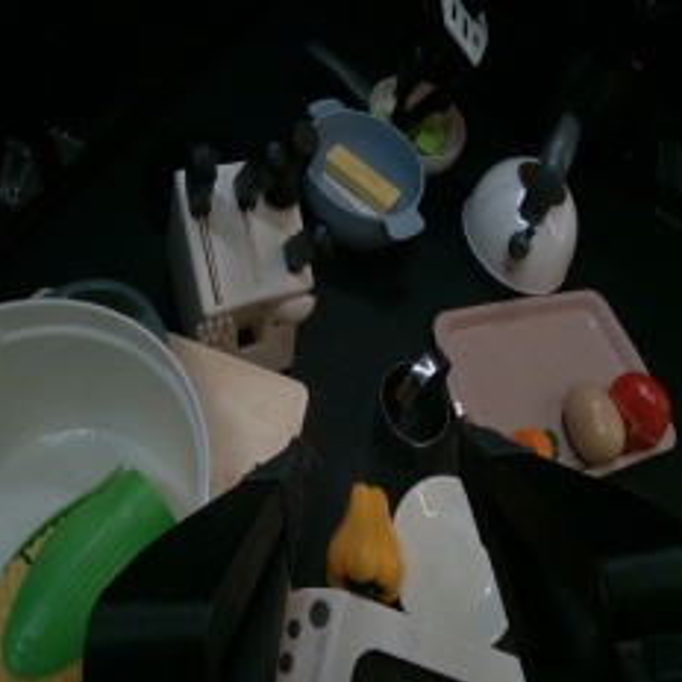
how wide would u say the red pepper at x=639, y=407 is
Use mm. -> 35
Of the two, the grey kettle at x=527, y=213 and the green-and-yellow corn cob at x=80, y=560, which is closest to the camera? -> green-and-yellow corn cob
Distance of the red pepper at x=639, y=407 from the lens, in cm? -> 37.6
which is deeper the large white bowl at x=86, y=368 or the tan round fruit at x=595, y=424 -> tan round fruit
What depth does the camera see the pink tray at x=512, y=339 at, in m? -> 0.443
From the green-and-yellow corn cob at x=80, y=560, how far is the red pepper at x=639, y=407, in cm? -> 38.8
